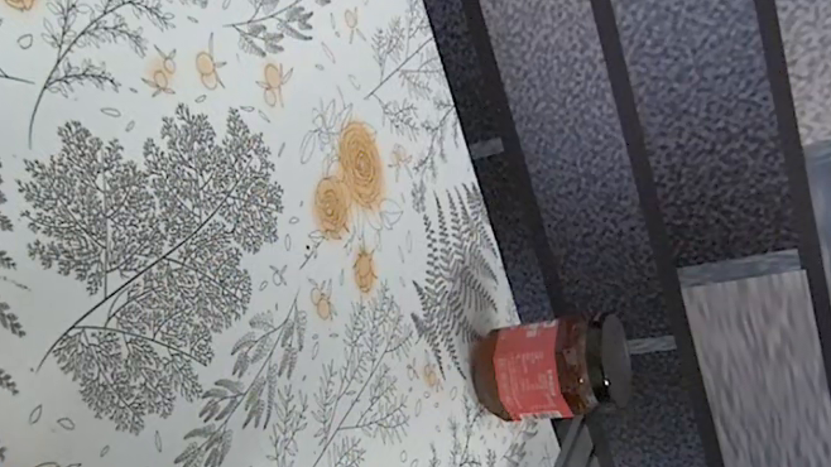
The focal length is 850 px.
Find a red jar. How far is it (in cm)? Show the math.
Position in the image: (550, 369)
Endpoints: (471, 373), (628, 363)
Size in the image = sqrt((628 - 471)**2 + (373 - 363)**2) = 157 px
True size ~ 9.3 cm
Depth = focal length * true size / size in the image = 850 * 9.3 / 157 = 50.4 cm
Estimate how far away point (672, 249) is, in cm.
60.5
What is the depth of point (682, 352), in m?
0.638
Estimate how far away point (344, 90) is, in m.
0.457
